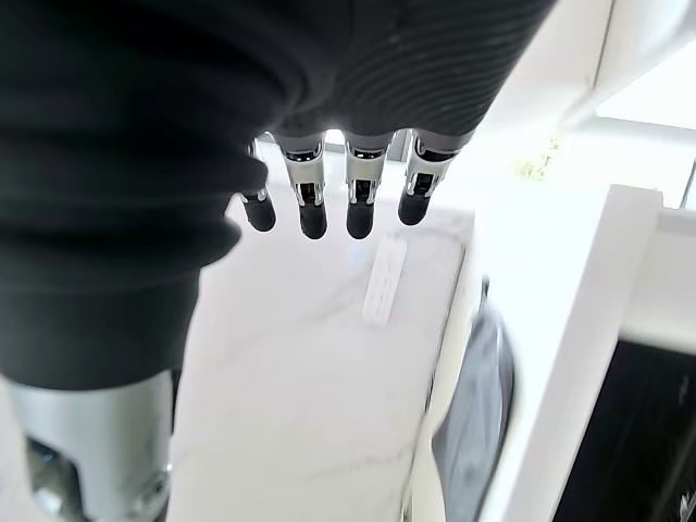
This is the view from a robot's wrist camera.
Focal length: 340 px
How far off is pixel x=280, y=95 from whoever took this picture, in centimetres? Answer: 6.3 cm
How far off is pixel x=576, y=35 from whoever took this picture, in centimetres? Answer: 44.7 cm
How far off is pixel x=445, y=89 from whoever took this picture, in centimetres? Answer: 7.1 cm
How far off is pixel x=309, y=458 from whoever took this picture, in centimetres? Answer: 97.9 cm
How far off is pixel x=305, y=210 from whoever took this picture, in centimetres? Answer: 17.4 cm
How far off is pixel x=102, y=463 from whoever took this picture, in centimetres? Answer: 6.1 cm
